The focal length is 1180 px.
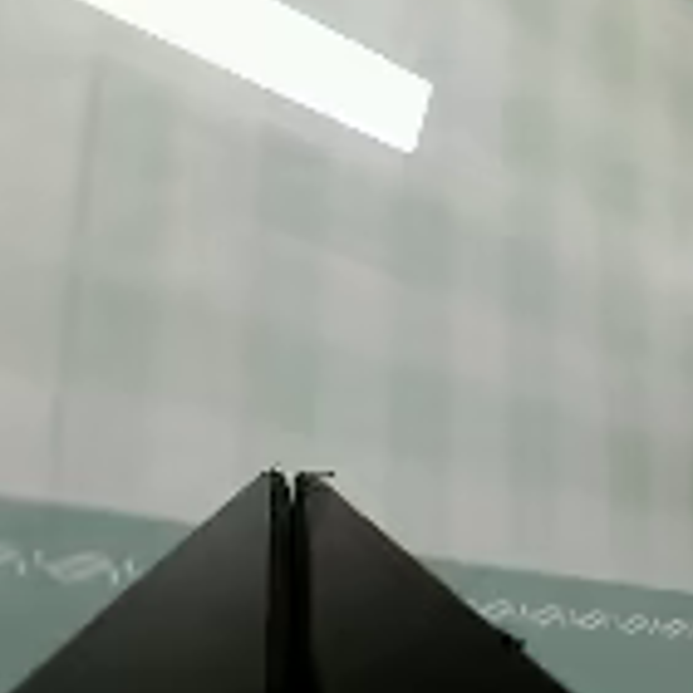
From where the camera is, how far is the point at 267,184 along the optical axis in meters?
0.472

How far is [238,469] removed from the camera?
0.438m

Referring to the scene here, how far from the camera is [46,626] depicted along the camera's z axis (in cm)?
37.5

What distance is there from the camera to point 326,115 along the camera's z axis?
0.502 metres

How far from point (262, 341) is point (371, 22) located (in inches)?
6.64

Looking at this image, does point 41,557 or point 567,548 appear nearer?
point 41,557

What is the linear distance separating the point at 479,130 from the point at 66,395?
0.268 metres

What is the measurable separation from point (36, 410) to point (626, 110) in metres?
0.415

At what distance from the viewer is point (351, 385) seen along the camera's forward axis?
484 millimetres

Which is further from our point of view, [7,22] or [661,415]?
[661,415]

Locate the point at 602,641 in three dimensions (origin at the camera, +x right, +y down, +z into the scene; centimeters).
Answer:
(12.1, 13.9, 56.4)

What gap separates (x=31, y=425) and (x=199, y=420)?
67 millimetres

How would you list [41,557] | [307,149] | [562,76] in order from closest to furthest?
[41,557], [307,149], [562,76]

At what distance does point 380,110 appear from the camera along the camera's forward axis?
527 millimetres

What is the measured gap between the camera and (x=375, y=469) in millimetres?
485

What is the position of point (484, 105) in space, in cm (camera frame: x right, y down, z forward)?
(6.7, -11.8, 58.0)

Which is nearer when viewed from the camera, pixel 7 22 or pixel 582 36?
pixel 7 22

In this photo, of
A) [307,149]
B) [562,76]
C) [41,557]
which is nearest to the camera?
[41,557]

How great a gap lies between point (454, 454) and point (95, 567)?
18.5 centimetres

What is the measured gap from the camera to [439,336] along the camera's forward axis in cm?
52.7

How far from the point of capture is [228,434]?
43.7 centimetres

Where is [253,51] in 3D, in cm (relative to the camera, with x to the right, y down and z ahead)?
(-3.8, -12.0, 47.9)

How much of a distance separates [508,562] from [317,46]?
9.52 inches
